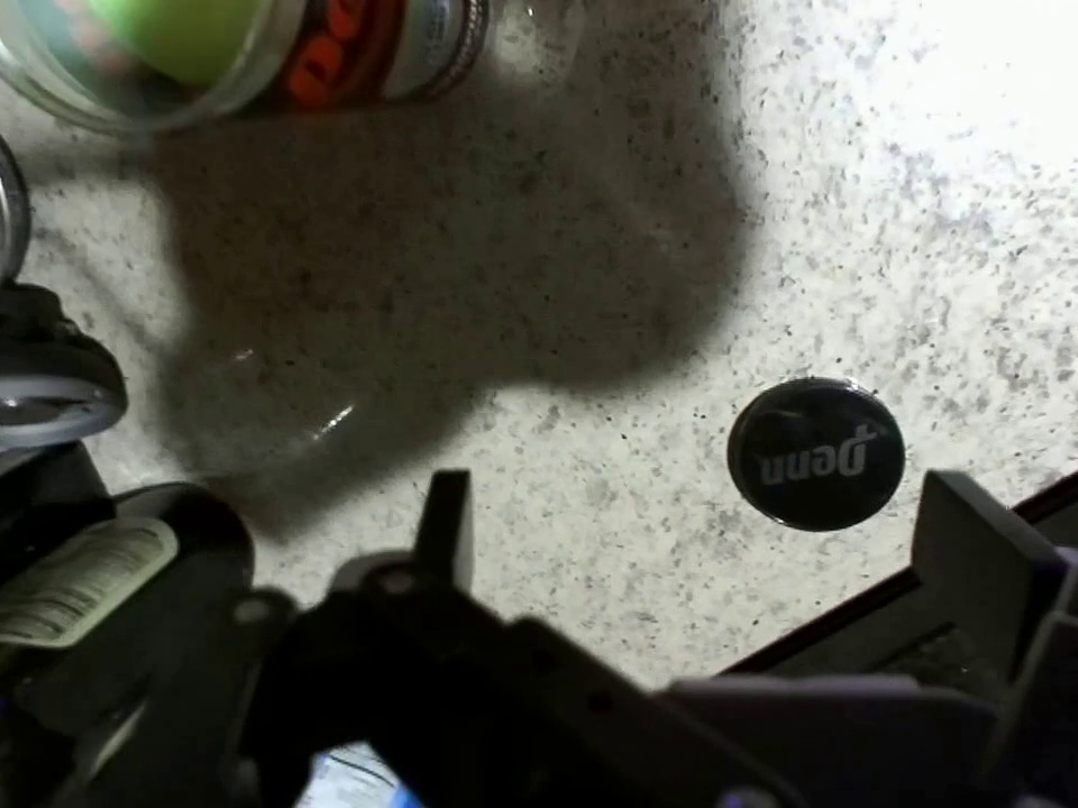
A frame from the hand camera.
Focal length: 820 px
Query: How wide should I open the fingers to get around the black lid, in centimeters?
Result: 8.0
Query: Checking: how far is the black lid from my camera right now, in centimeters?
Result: 38.6
